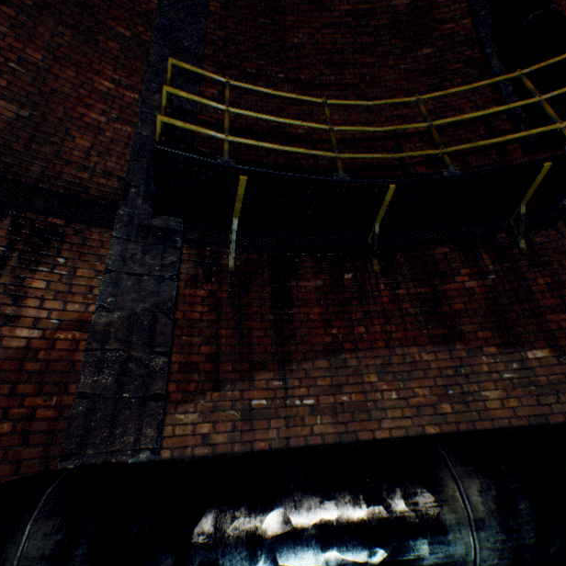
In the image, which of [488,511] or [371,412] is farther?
[371,412]

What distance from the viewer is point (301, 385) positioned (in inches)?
122

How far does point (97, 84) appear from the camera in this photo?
12.4 feet

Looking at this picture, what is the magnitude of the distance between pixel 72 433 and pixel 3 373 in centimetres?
76

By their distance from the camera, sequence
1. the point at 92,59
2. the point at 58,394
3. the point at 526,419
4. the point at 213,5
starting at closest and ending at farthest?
the point at 58,394 < the point at 526,419 < the point at 92,59 < the point at 213,5

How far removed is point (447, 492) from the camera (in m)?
1.40

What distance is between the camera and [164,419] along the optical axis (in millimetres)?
2651

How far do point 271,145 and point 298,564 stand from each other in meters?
3.13

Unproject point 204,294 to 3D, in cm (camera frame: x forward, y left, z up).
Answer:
(333, 89, -13)

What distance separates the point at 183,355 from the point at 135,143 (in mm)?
2648

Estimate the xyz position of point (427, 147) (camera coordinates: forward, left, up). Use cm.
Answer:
(460, -227, 213)

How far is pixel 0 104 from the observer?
10.3ft

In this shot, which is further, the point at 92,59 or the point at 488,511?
the point at 92,59

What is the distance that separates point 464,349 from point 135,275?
3.67 metres

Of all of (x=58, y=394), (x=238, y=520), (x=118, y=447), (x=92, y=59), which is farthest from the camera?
(x=92, y=59)

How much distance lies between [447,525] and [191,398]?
2186mm

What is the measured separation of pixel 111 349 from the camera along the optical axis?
2573 millimetres

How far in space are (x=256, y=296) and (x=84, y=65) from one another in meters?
3.66

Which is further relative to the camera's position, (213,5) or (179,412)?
(213,5)

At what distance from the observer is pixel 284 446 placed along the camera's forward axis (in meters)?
2.82

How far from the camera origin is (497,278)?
12.0ft

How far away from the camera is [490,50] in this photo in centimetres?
448

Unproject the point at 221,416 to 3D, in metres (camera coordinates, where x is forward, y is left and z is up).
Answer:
(2.81, 0.58, -1.27)
